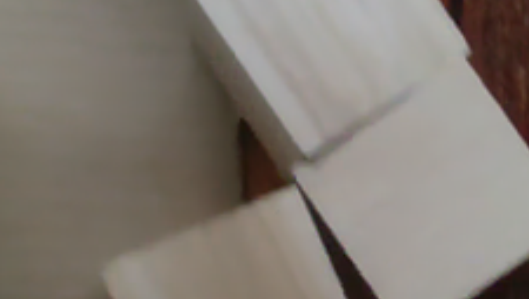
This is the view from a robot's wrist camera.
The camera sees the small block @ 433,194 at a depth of 30.0 cm.
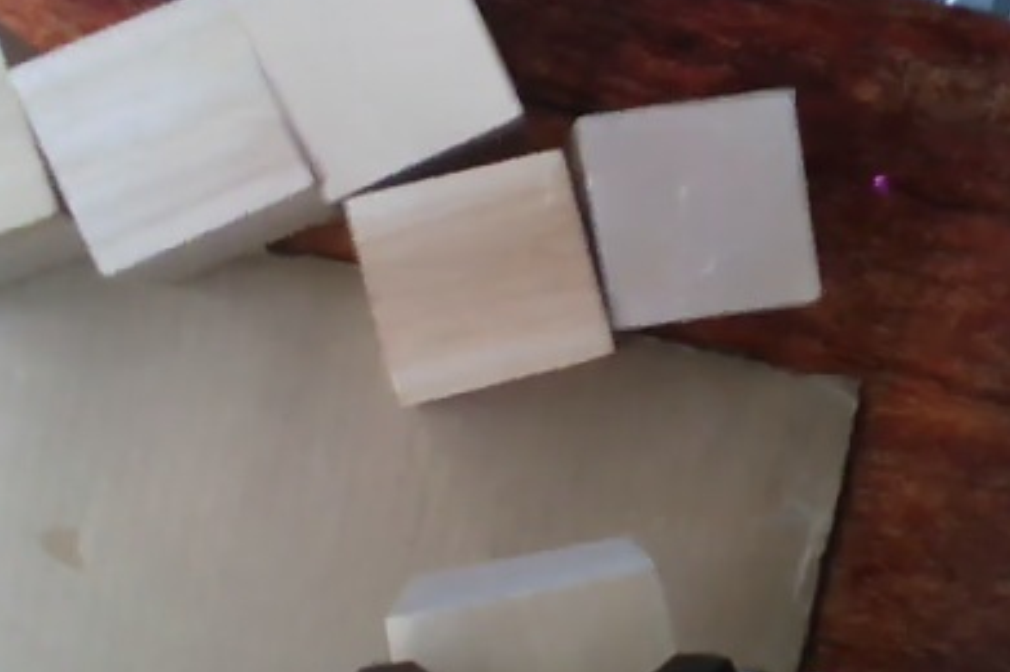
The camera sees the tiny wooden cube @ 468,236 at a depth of 31.5 cm.
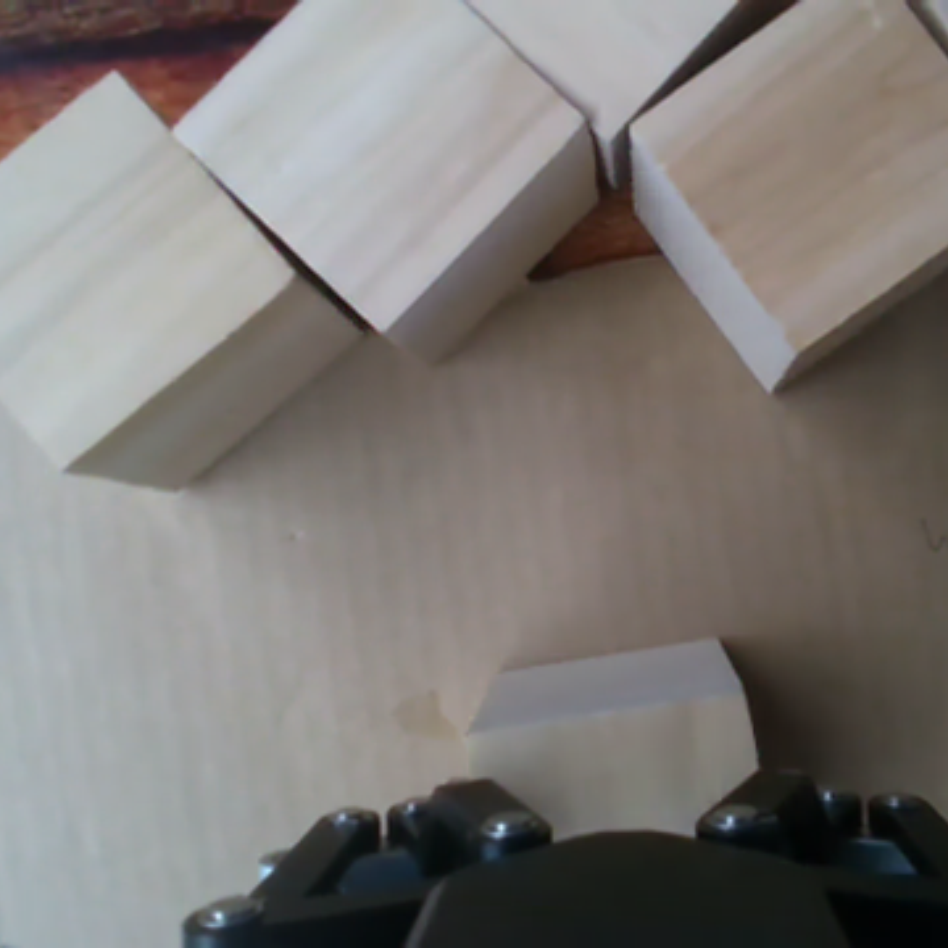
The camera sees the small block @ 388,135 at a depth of 24.0 cm.
